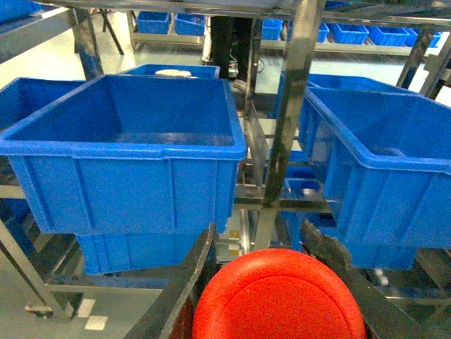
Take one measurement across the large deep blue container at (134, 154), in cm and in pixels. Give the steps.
True size ≈ 32.4 cm
Endpoints: (8, 156), (245, 153)
Size in the image = sqrt((245 - 8)^2 + (156 - 153)^2) = 237 px
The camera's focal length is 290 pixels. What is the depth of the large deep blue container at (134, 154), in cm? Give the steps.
Distance = focal length * true size / size in the image = 290 * 32.4 / 237 = 39.6 cm
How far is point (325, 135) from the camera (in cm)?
61.7
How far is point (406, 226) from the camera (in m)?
0.460
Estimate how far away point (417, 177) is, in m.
0.410
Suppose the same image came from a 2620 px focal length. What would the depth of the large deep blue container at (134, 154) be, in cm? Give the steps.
Distance = focal length * true size / size in the image = 2620 * 32.4 / 237 = 358.2 cm
